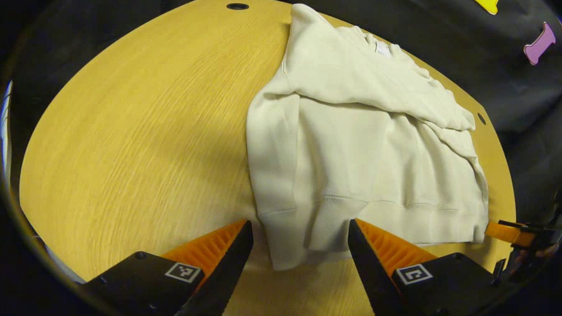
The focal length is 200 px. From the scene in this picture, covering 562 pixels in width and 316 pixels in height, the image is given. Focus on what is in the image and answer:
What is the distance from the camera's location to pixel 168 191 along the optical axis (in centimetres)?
13.9

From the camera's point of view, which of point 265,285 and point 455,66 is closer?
point 265,285

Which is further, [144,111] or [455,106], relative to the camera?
[455,106]

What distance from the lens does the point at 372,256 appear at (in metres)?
0.09

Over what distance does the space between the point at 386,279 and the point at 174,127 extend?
0.20 metres

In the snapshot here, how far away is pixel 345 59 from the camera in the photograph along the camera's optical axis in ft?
0.69

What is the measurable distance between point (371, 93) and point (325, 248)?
0.612 feet

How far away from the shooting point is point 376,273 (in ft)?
0.26

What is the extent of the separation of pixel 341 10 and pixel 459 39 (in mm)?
381

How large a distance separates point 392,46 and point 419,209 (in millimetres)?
426

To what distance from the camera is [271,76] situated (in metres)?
0.22

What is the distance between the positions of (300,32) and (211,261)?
28.6 centimetres

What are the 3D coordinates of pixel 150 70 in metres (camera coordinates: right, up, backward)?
(-0.167, 0.116, -0.188)

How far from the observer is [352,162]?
0.546 feet

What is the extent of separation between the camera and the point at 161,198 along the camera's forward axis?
135 mm

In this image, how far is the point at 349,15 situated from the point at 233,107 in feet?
1.61

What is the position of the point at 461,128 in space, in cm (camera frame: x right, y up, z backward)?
(32.2, 5.5, -24.9)

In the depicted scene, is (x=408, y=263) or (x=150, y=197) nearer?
(x=408, y=263)

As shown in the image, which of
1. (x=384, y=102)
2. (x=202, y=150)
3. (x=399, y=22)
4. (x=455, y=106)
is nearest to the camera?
(x=202, y=150)

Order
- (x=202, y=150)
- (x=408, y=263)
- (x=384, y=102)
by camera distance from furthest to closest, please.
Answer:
(x=384, y=102), (x=202, y=150), (x=408, y=263)

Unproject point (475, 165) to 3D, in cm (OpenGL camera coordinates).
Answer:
(31.8, -2.4, -21.6)

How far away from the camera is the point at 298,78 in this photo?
0.625ft

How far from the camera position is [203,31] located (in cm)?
24.8
